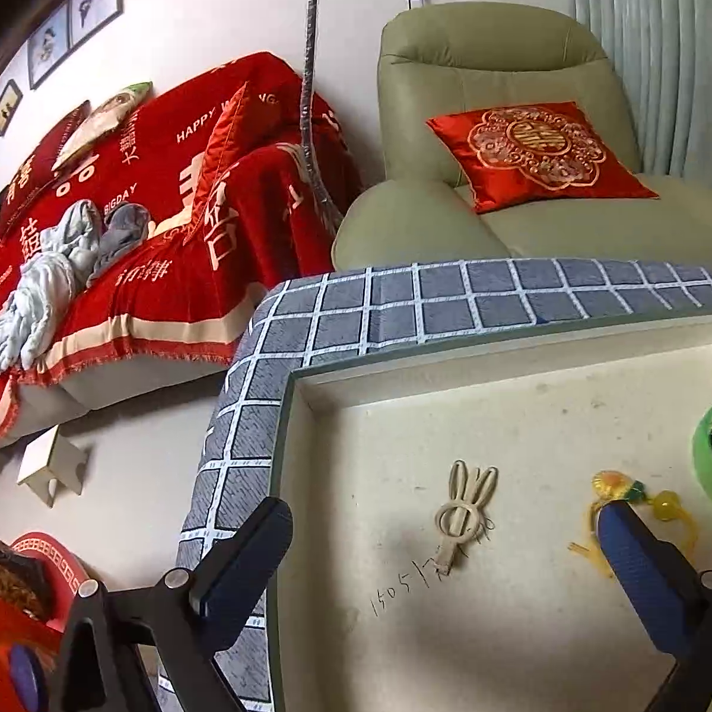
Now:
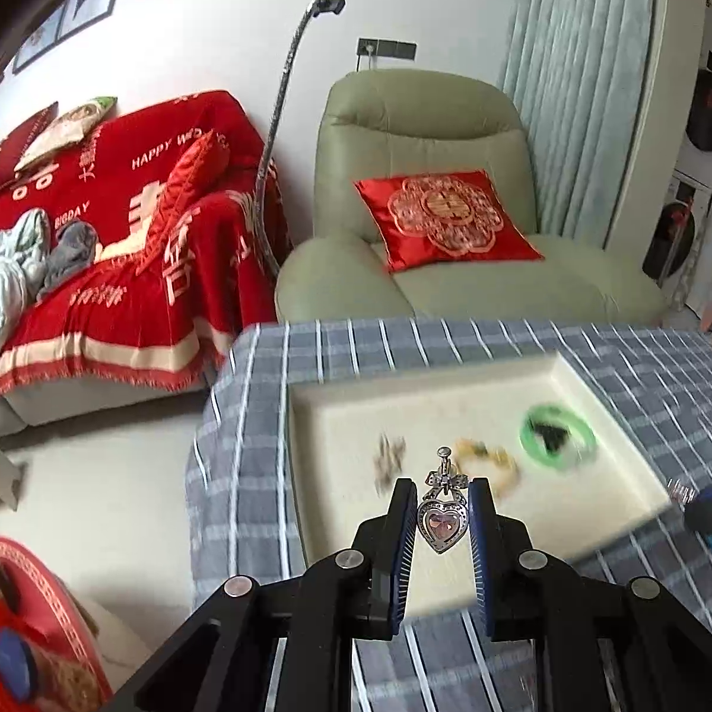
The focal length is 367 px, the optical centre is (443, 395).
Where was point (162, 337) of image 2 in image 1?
[211, 308]
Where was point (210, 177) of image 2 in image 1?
[256, 133]
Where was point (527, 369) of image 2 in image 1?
[690, 331]
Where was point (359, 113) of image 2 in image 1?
[421, 49]
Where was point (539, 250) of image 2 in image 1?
[651, 188]
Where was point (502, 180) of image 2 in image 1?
[596, 112]
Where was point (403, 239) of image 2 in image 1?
[489, 174]
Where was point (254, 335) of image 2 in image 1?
[279, 293]
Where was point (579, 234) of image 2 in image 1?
[688, 173]
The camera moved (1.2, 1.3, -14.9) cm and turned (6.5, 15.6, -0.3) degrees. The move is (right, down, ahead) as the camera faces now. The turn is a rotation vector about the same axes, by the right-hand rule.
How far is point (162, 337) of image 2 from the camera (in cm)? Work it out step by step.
Match in image 1: (211, 308)
Lens distortion: too large to triangulate
Estimated depth: about 65.4 cm
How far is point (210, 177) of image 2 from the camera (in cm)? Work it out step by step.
Match in image 1: (256, 133)
Lens distortion: too large to triangulate
Estimated depth: about 68.8 cm
